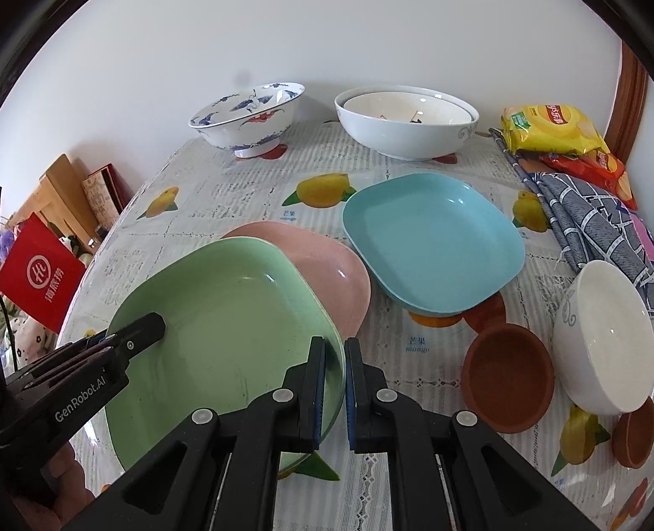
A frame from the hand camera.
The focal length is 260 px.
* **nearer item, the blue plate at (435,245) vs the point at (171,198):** blue plate at (435,245)
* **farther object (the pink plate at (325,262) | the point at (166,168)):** point at (166,168)
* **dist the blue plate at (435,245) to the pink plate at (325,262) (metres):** 0.10
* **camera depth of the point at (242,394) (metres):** 0.13
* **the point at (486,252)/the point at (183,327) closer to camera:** point at (183,327)
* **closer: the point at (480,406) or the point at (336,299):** point at (480,406)
